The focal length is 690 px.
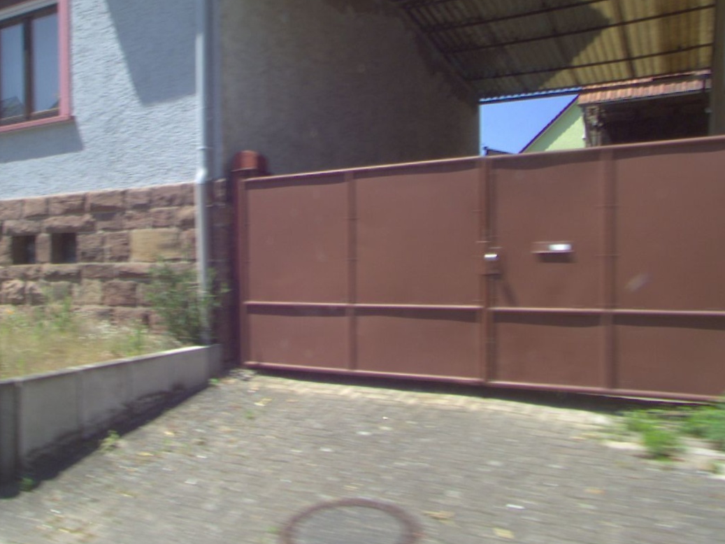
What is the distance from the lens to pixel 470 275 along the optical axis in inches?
204

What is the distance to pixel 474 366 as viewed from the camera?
5.17m

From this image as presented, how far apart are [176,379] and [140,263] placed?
57.7 inches

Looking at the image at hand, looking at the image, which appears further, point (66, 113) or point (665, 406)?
point (66, 113)

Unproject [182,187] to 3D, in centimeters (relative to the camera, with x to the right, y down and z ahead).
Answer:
(-166, -75, 619)

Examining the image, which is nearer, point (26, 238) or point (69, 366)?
point (69, 366)

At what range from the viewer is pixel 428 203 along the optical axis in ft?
17.3

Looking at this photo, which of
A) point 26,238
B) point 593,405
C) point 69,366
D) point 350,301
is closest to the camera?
point 69,366

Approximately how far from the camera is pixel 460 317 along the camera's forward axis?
5206 millimetres

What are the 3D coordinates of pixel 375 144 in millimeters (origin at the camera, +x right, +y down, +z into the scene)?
(154, -1642, 9313)

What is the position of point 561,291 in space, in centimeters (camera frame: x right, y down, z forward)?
(133, 13, 494)

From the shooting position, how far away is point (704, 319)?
15.2 ft

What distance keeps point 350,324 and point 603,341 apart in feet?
5.99

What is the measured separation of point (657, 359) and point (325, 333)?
2377 mm

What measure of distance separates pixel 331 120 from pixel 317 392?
12.1 feet

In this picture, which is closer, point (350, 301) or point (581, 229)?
point (581, 229)

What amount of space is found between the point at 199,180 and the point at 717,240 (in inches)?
155

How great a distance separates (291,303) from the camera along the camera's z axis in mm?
5811

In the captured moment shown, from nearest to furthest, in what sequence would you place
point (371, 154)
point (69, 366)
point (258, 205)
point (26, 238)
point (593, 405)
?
point (69, 366) < point (593, 405) < point (258, 205) < point (26, 238) < point (371, 154)

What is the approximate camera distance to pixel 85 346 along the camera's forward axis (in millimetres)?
5433

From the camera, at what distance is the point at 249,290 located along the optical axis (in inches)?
236

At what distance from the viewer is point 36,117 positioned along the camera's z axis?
7237 mm

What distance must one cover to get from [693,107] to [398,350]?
13.9 m
